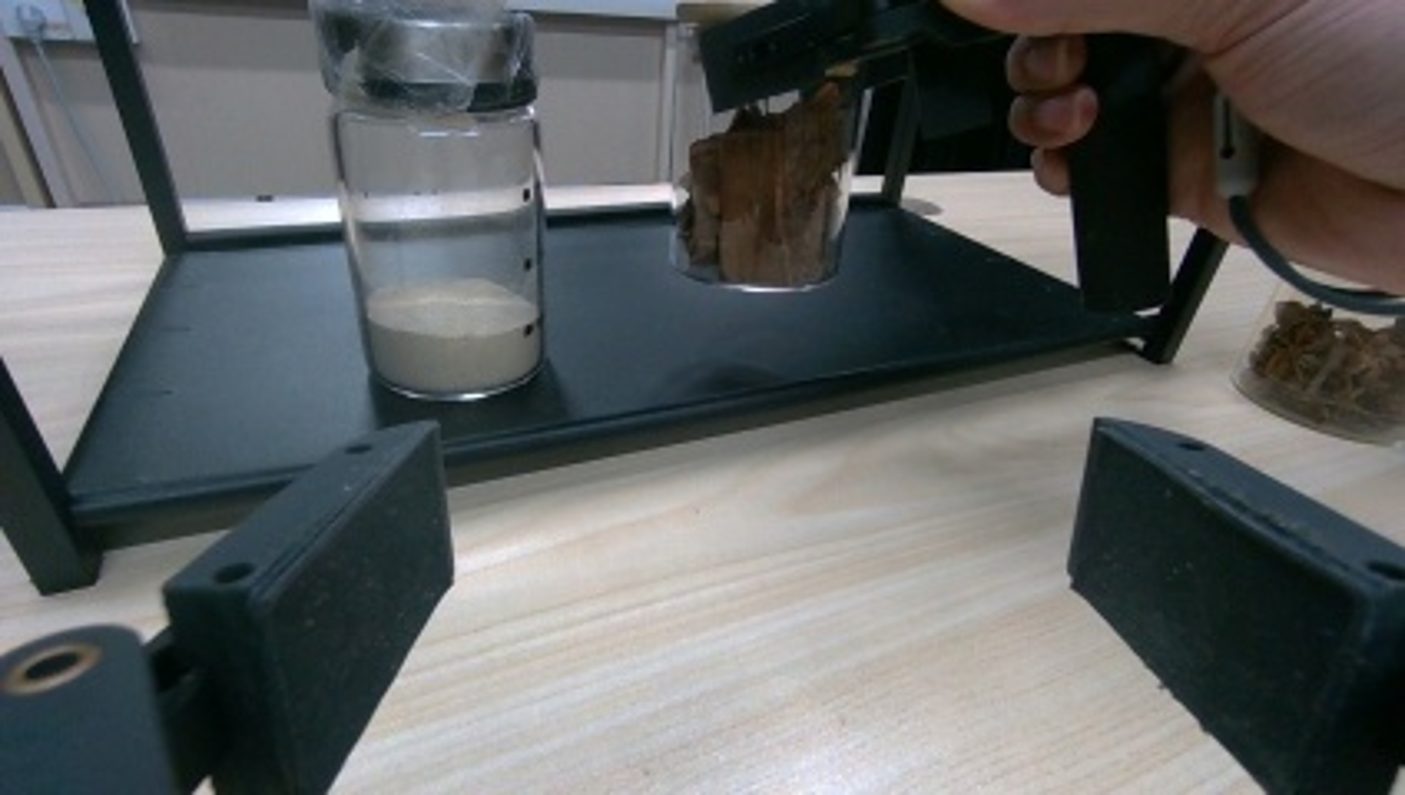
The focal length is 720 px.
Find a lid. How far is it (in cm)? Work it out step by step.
Pixel: (422, 54)
Edges: (323, 56), (531, 56)
Size in the image = 531 − 323 = 208 px
Physical size ≈ 5.1 cm
Depth = focal length × physical size / size in the image = 720 × 5.1 / 208 = 17.7 cm
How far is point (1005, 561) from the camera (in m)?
0.20
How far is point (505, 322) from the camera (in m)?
0.22
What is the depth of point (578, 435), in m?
0.21
